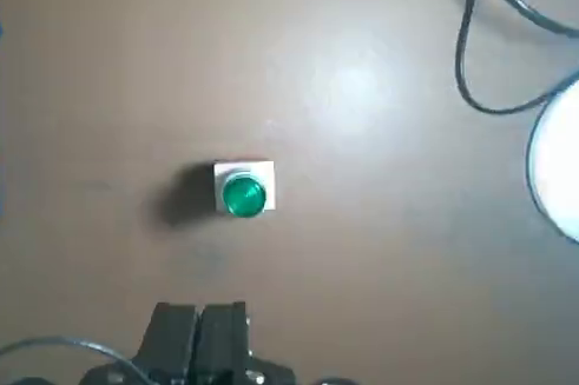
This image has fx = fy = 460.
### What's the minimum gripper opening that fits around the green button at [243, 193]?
approximately 2.4 centimetres

